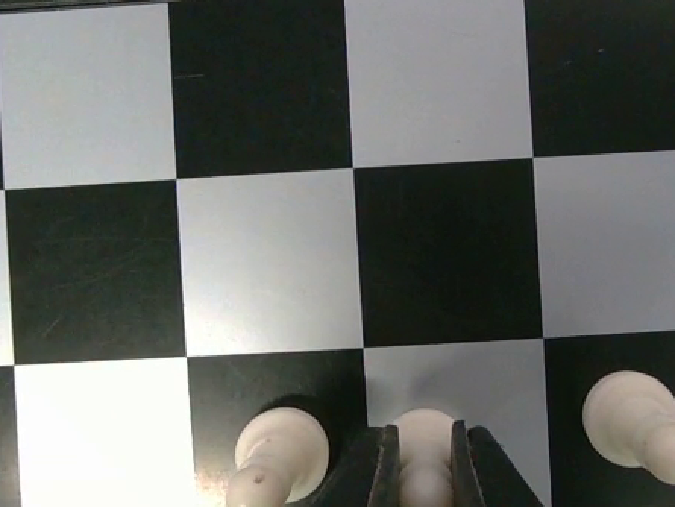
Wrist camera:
The distance from the gripper fingertips to the cream-white plastic chessmen at column 631, row 412 is what in cm?
=> about 3.4 cm
Would the tool's pointing direction hit within 1 cm of the small cream-white pawn at column 284, row 445?
=> no
